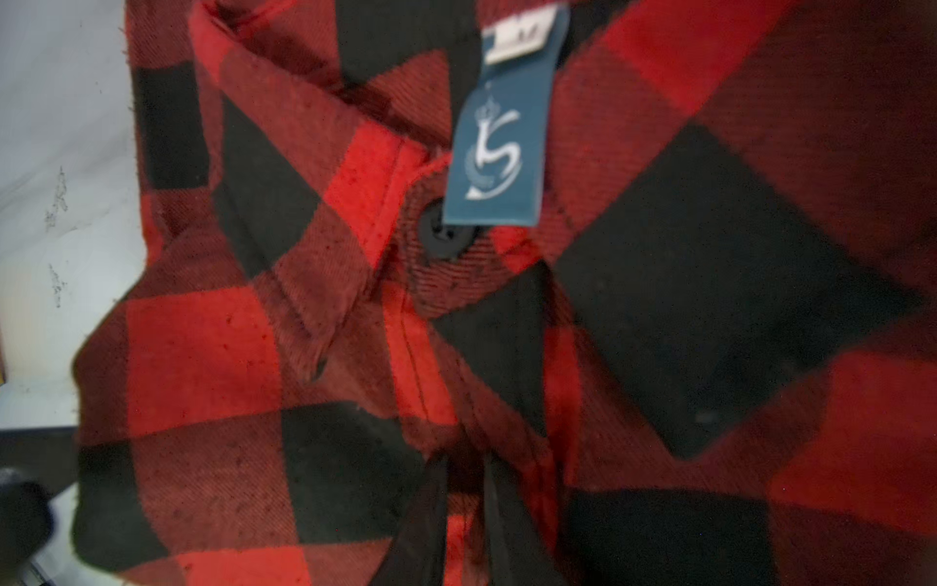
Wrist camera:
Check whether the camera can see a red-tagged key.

No

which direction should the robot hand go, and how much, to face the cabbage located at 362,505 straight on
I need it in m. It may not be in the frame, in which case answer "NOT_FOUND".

NOT_FOUND

